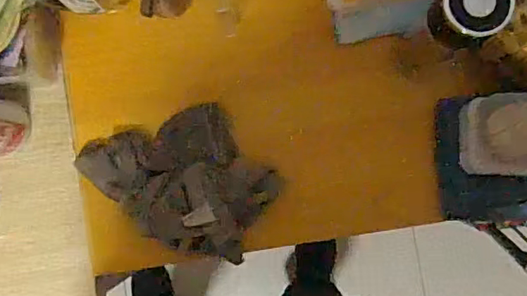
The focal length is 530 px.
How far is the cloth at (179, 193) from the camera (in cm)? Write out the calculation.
Edge pixels: (105, 136), (238, 264)
True size ≈ 24.5 cm
Size in the image = √((238 − 105)² + (264 − 136)²) = 185 px
Distance = focal length × true size ÷ size in the image = 530 × 24.5 ÷ 185 = 70.2 cm
